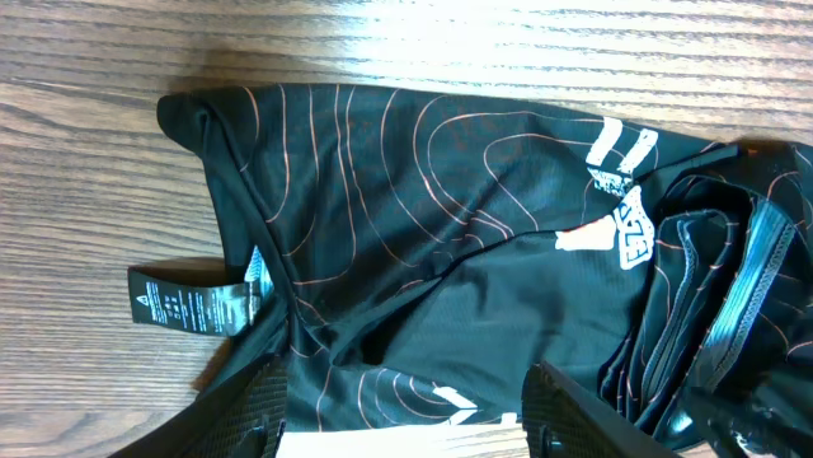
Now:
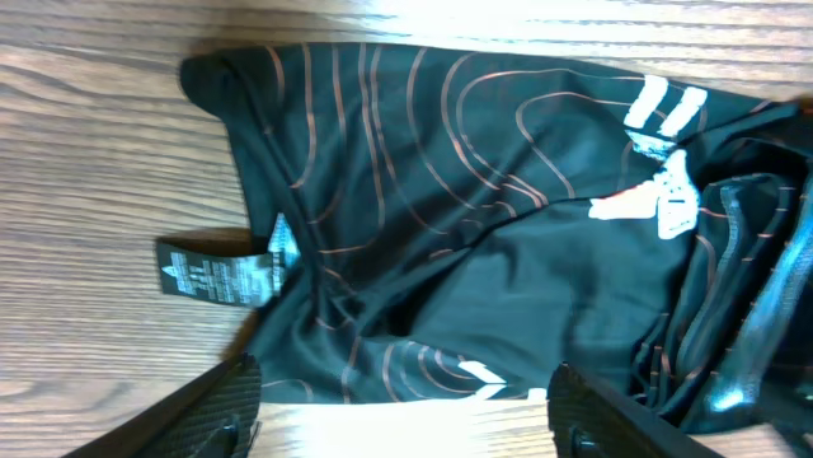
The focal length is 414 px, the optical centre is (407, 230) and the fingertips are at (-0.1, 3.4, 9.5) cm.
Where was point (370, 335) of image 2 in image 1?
[343, 363]
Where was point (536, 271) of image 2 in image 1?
[505, 299]
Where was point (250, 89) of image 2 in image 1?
[227, 129]
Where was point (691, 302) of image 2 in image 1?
[652, 328]
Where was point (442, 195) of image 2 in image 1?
[413, 229]
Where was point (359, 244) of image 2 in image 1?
[332, 275]
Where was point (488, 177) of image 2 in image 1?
[456, 213]
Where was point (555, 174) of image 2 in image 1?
[521, 209]
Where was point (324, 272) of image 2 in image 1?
[298, 303]
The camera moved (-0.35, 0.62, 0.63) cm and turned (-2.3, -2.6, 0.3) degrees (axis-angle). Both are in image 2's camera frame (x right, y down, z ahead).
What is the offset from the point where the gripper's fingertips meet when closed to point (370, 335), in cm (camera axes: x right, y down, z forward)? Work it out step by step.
Same point in image 1: (343, 363)
Lens distortion: small
With the camera's turn undone = (343, 363) rotated by (2.3, 2.6, -0.3) degrees = (363, 344)
Shift in y = 344 - 335 = 9 px, too small to triangulate
Depth ≈ 18.1 cm
Right of the camera = (x - centre x) * depth / focal length = (370 - 407) * 18.1 / 414 = -1.6 cm
Down from the camera = (y - centre y) * depth / focal length = (335 - 230) * 18.1 / 414 = 4.6 cm
Offset = (right, down, depth) - fingertips = (-1.6, 4.6, 18.1) - (-0.1, 3.4, 9.5) = (-1.5, 1.2, 8.6) cm
Between the fingers? no
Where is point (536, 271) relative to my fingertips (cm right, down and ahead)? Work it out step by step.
Same point in image 1: (505, 299)
Lens distortion: small
With the camera's turn undone = (505, 299) rotated by (2.3, 2.6, -0.3) degrees = (525, 282)
Shift in x = 525 - 536 = -11 px
Pixels from centre = 525 - 407 = 118 px
Depth = (focal length * move right - pixels from centre * move ahead) / shift = (414 * (-0.35) - 118 * 0.63) / (-11) = (-144.9 - 74.34) / (-11) = -219.24 / (-11) = 19.9 cm
Right of the camera = (x - centre x) * depth / focal length = (536 - 407) * 19.9 / 414 = 6.2 cm
Down from the camera = (y - centre y) * depth / focal length = (271 - 230) * 19.9 / 414 = 2.0 cm
Offset = (right, down, depth) - fingertips = (6.2, 2.0, 19.9) - (-0.1, 3.4, 9.5) = (6.3, -1.4, 10.4) cm
Between the fingers? no
